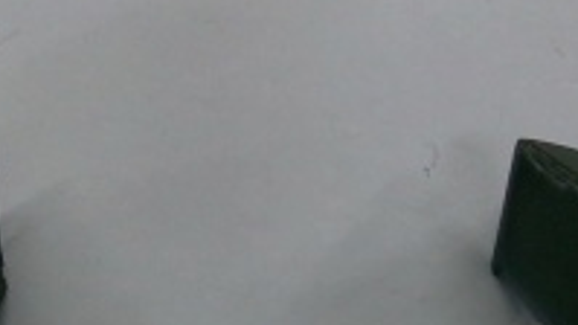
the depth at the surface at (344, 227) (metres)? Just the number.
0.108

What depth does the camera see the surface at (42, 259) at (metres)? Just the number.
0.097

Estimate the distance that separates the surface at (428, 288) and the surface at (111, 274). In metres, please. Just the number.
0.051

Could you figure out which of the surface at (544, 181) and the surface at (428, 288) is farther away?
surface at (428, 288)

